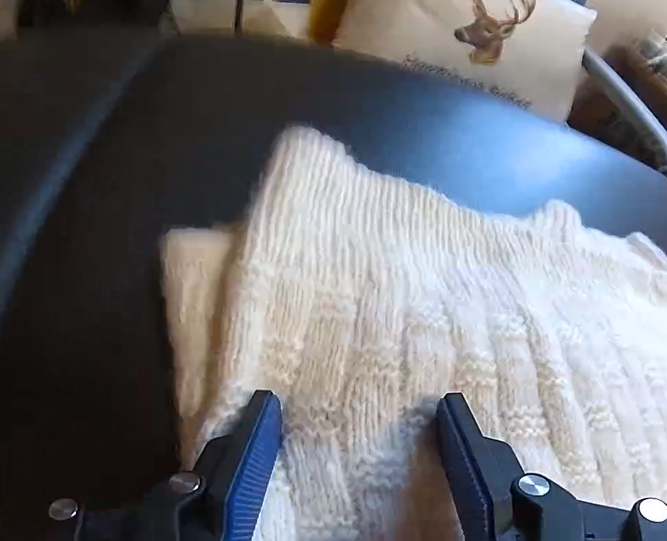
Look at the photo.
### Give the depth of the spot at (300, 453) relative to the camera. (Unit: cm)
10.7 centimetres.

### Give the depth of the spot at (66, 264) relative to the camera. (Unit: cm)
14.5 centimetres.

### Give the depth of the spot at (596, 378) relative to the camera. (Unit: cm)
14.1 centimetres.

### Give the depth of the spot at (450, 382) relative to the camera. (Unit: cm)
12.7 centimetres.

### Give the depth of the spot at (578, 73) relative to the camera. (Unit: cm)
69.2 centimetres.

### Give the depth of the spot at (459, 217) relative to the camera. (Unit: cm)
19.0 centimetres.

